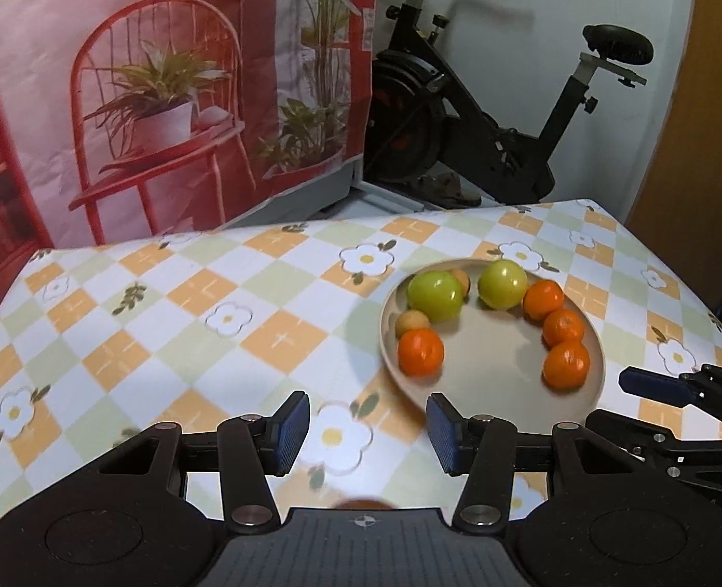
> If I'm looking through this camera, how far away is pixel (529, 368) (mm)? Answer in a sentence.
The camera is separated from pixel (529, 368) by 301 mm.
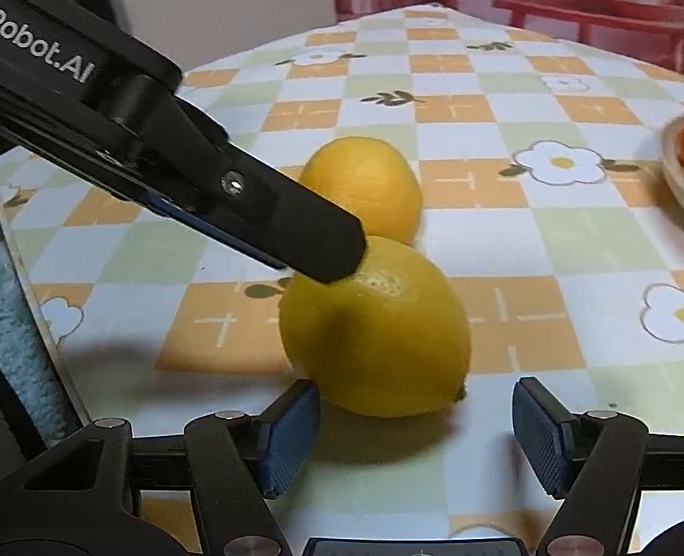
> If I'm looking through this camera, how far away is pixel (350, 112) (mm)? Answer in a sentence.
The camera is separated from pixel (350, 112) by 390 mm.
